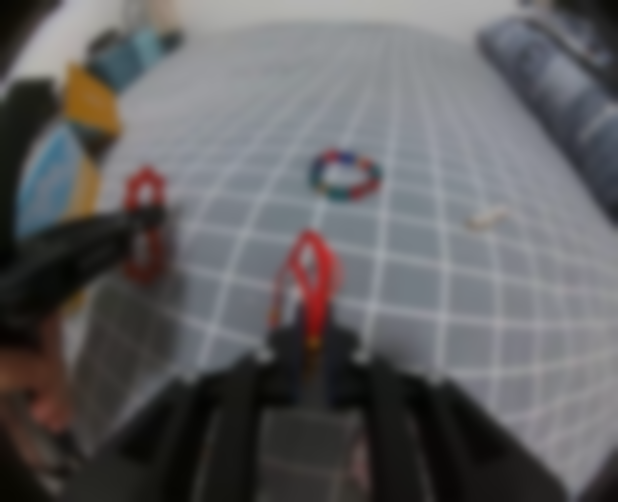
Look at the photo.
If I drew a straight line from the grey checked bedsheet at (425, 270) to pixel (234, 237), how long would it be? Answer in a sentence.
Measured in 3D, the distance from the grey checked bedsheet at (425, 270) to pixel (234, 237) is 14.2 cm.
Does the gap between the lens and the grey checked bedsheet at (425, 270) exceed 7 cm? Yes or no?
Yes.
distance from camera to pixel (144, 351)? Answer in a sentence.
In camera coordinates, pixel (144, 351) has a depth of 13.0 cm.
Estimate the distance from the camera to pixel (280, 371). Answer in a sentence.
Pixel (280, 371) sits 6.8 cm from the camera.
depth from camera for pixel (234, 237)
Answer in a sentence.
The scene depth at pixel (234, 237) is 17.3 cm.
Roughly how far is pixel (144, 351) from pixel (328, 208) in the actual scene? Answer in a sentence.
Pixel (328, 208) lies at a distance from pixel (144, 351) of about 18.2 cm.
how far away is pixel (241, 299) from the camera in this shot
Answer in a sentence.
The camera is separated from pixel (241, 299) by 14.8 cm.
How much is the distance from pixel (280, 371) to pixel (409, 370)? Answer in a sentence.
Pixel (409, 370) lies at a distance from pixel (280, 371) of about 9.3 cm.
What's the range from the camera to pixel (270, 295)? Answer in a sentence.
The scene depth at pixel (270, 295) is 14.9 cm.
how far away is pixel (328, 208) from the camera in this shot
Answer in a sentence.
Relative to the camera, pixel (328, 208) sits at a depth of 18.4 cm.
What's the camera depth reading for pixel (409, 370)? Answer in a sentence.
Pixel (409, 370) has a depth from the camera of 12.3 cm.
